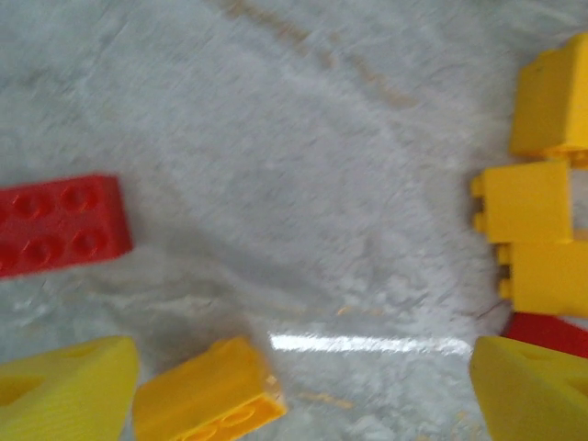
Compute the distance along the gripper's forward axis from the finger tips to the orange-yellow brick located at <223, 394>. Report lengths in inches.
~0.8 in.
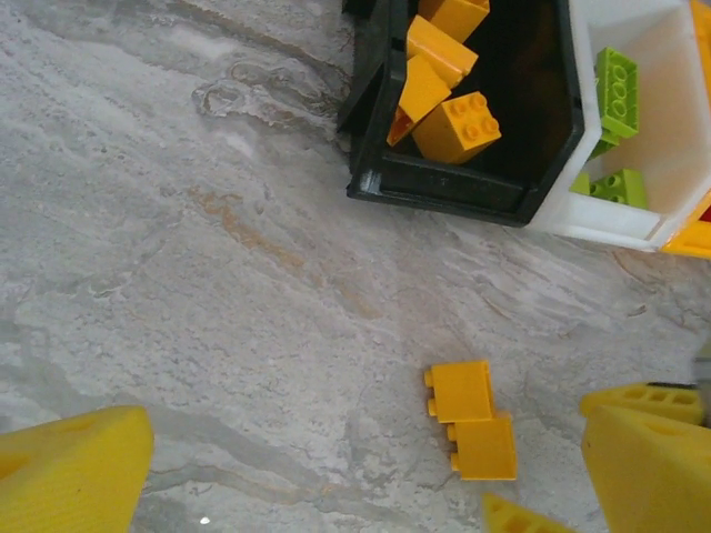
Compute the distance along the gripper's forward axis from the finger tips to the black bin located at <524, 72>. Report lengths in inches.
~9.0 in.
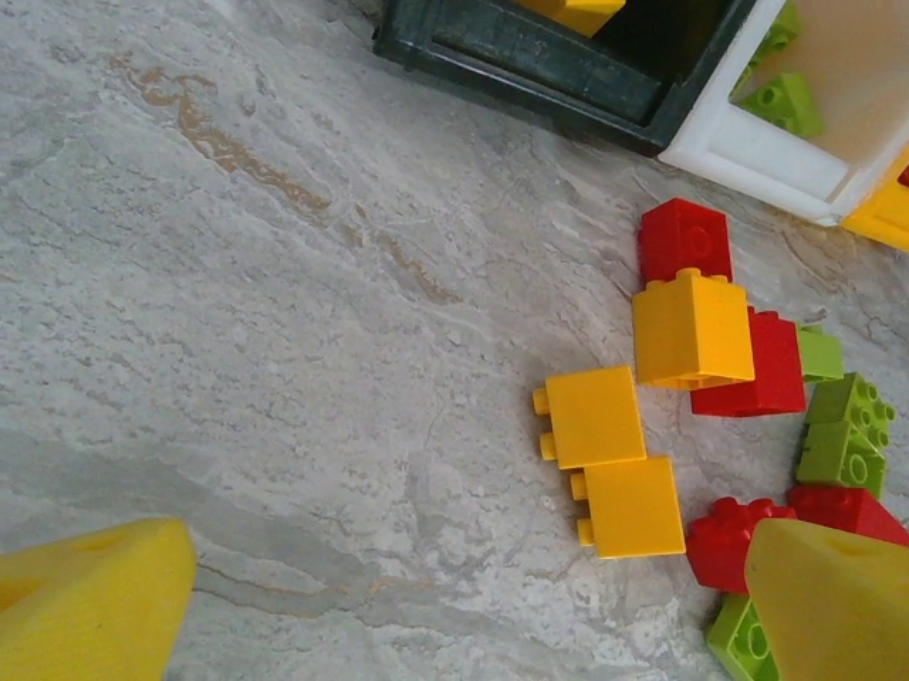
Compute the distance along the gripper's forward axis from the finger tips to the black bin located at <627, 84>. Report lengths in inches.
~6.0 in.
